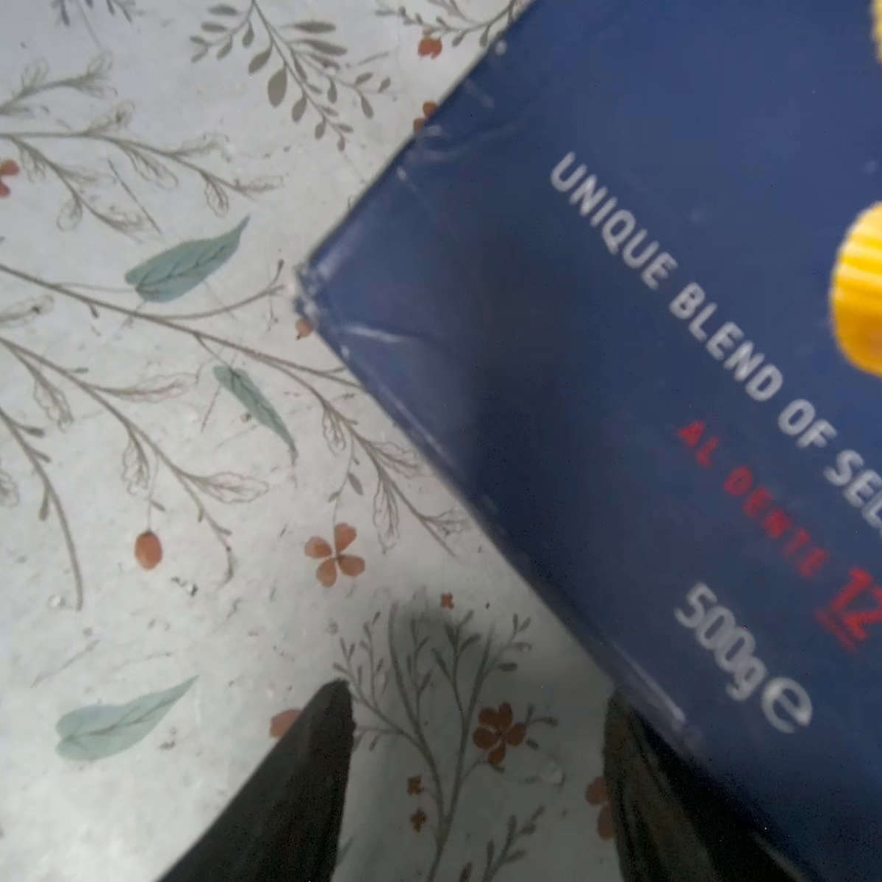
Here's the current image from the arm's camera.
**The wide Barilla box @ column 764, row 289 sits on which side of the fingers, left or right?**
Right.

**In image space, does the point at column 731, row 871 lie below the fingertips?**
Yes.

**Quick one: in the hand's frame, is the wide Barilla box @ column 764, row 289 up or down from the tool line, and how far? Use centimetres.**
Up: 7 cm.

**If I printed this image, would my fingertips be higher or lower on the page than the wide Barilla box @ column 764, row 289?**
Lower.

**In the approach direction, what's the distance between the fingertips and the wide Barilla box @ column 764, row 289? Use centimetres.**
About 1 cm.

